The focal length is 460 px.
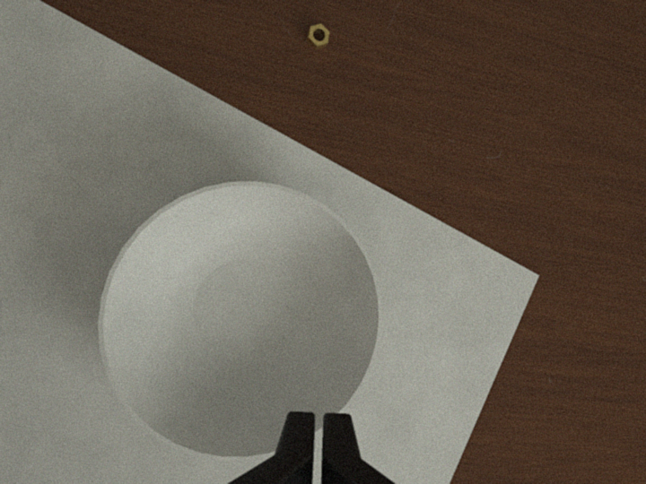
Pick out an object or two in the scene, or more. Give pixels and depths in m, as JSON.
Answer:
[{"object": "nut", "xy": [322, 32], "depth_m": 0.382}, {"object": "bowl", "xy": [239, 318], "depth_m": 0.371}]

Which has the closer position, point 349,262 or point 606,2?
point 349,262

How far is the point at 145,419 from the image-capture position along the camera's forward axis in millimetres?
308

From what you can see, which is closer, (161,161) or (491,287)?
(161,161)

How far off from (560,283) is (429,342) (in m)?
0.147

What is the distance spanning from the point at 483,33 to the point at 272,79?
0.201 meters

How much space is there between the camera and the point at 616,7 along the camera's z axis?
1.503ft

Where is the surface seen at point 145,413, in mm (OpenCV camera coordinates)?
(-119, 115, 311)

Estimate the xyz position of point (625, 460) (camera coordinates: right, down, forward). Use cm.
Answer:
(30.9, 22.3, 47.4)

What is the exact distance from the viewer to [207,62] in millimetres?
365

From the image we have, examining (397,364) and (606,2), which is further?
(606,2)

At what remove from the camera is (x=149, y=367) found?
33.3cm

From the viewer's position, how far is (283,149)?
380 mm

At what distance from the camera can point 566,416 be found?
45.5cm

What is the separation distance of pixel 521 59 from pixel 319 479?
0.419m

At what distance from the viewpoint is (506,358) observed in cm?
43.7

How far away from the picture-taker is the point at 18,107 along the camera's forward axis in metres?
0.333

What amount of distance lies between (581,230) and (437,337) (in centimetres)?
18.2
